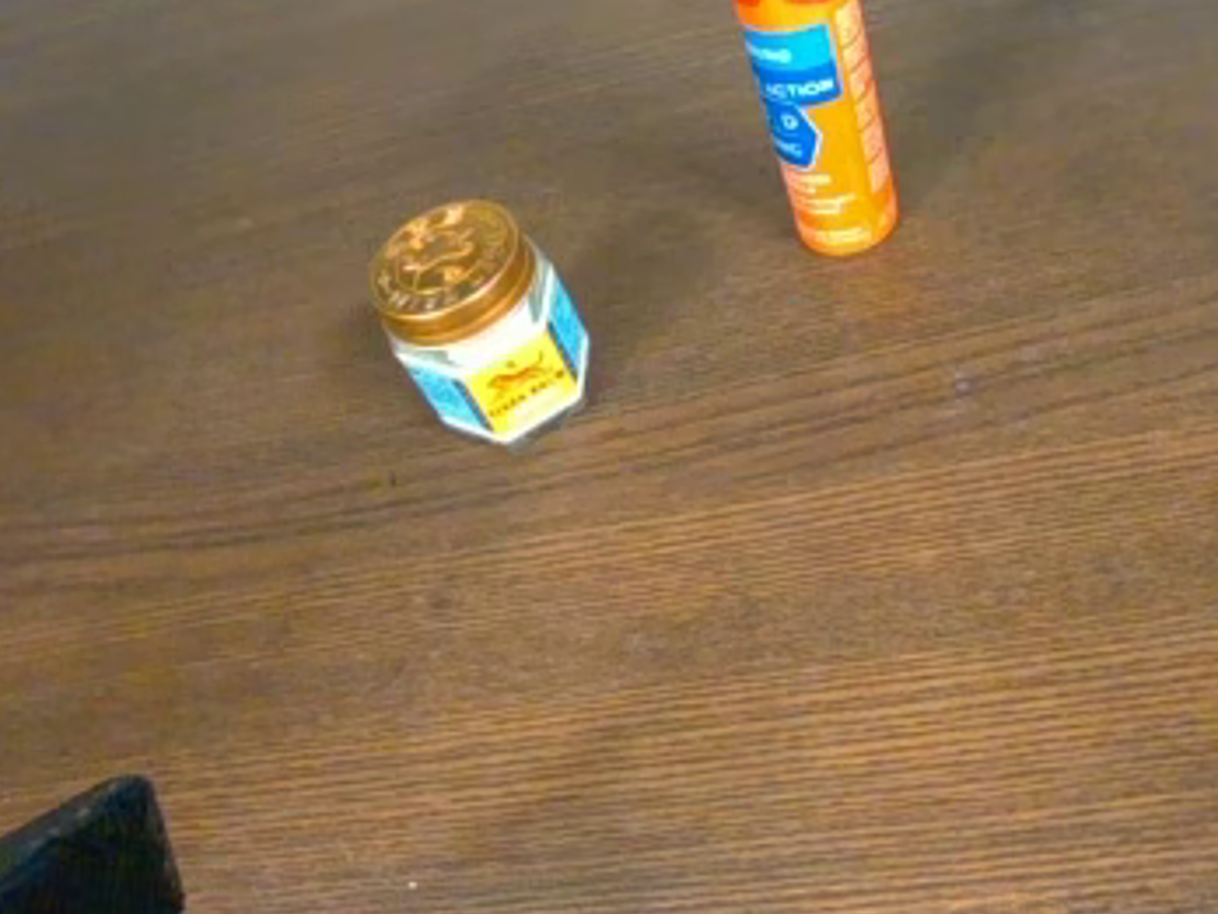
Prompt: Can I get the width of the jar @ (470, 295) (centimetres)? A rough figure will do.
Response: 4 cm.

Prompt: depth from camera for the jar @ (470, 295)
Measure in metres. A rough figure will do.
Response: 0.26 m.

